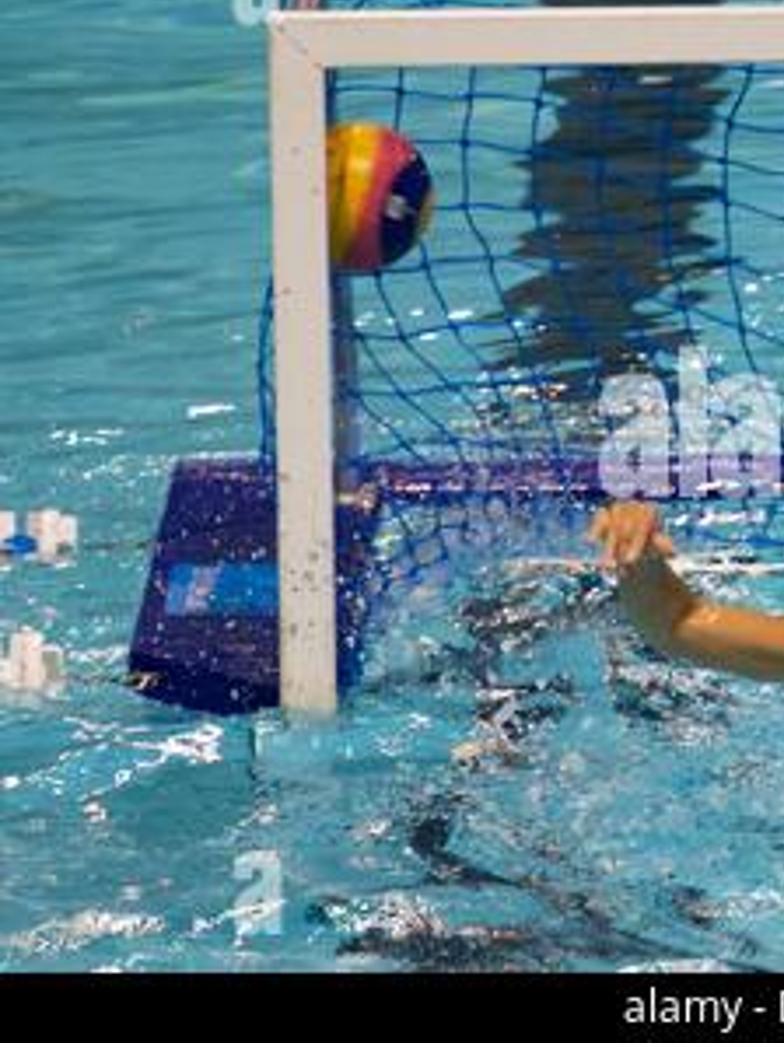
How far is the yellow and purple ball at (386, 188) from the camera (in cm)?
1059.4
